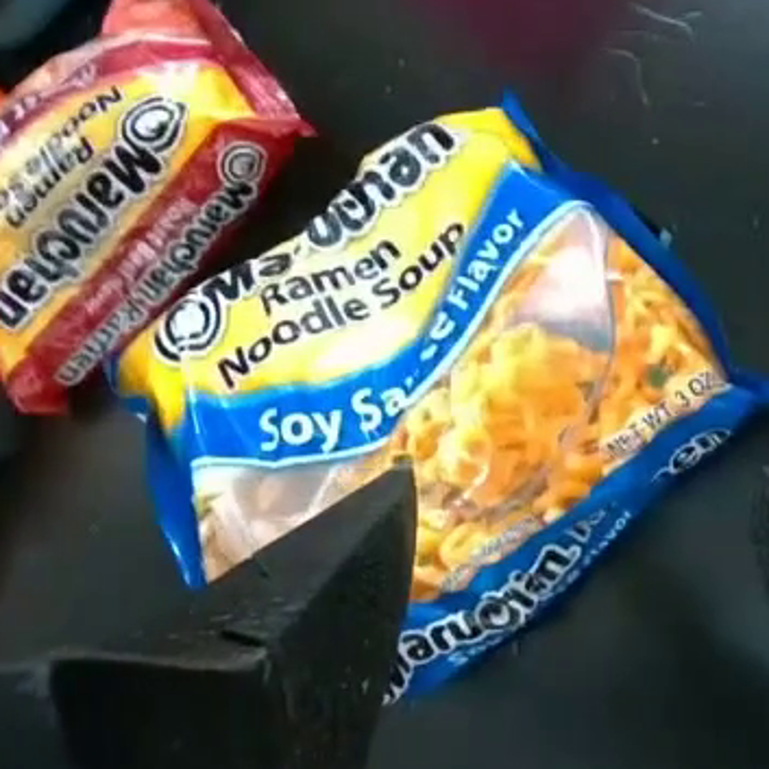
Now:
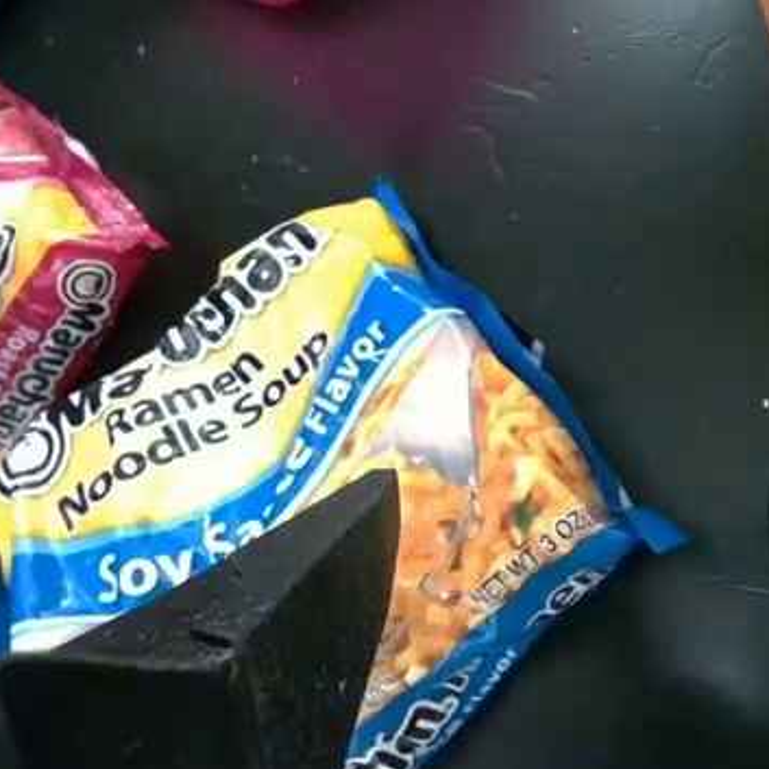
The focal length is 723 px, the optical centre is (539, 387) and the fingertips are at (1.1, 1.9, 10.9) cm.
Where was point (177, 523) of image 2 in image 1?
[329, 385]
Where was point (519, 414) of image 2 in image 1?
[650, 293]
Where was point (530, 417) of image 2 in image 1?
[660, 296]
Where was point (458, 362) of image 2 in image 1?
[593, 247]
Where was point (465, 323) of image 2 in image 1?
[597, 213]
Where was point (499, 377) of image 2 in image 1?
[631, 261]
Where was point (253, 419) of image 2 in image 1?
[392, 300]
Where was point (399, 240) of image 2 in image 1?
[527, 146]
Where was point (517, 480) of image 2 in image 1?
[653, 345]
